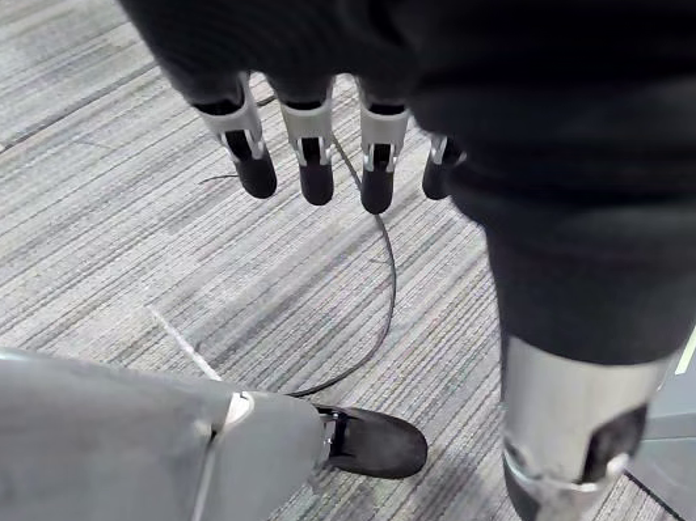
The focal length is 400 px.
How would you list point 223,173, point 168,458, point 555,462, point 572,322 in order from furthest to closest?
point 223,173 > point 168,458 > point 555,462 > point 572,322

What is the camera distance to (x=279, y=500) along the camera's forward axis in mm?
257

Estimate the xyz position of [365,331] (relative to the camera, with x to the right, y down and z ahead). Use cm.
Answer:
(2.2, 9.4, 51.3)

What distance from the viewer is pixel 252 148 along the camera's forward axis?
0.16 metres

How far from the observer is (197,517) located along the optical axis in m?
0.20

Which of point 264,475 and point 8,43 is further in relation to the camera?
point 8,43

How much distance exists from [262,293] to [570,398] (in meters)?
0.47

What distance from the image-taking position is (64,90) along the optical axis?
2.122 feet

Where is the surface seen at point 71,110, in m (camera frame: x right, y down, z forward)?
(-0.408, -0.220, 0.633)

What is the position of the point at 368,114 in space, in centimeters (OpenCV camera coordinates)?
(0.9, -6.1, 17.1)

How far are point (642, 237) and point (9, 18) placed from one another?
956mm

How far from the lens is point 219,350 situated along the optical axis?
0.49 metres

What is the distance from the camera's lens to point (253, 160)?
0.542ft

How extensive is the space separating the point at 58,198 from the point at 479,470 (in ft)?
2.12

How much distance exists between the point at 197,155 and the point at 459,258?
413mm

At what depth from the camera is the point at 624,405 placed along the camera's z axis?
0.305 feet

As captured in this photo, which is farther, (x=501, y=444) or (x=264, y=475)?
(x=501, y=444)

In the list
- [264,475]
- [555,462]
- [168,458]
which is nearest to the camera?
[555,462]

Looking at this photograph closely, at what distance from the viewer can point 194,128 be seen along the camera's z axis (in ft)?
2.08

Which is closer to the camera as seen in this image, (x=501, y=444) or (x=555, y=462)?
(x=555, y=462)

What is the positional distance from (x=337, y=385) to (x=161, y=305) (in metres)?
0.24

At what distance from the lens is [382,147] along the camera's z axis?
0.18m

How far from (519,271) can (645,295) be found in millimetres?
24
